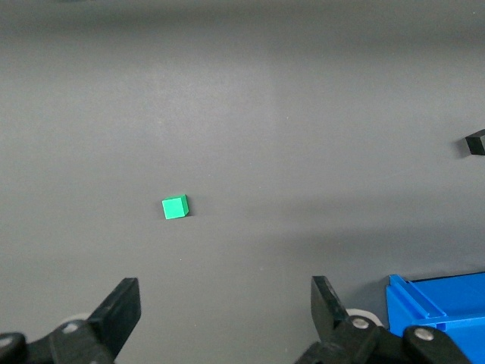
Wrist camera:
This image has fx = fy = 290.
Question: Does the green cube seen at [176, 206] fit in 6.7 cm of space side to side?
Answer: Yes.

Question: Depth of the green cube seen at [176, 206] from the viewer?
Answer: 54.3 cm.

